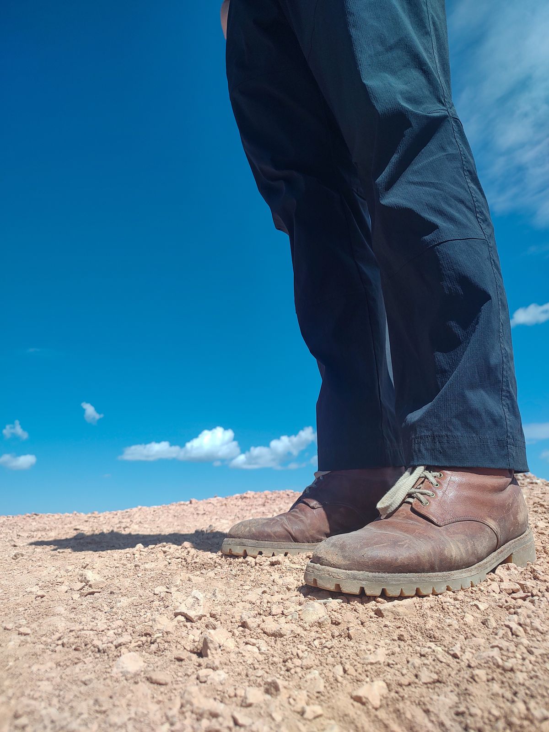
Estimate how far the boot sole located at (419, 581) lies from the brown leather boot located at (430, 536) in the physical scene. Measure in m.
~0.057 m
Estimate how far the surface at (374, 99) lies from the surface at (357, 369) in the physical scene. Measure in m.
~0.423 m
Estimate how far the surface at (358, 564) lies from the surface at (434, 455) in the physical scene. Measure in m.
~0.169 m
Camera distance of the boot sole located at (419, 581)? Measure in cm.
Close to 70.5 cm.
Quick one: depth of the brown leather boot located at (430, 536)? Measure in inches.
Approximately 29.0 in.
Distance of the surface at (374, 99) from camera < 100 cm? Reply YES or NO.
YES
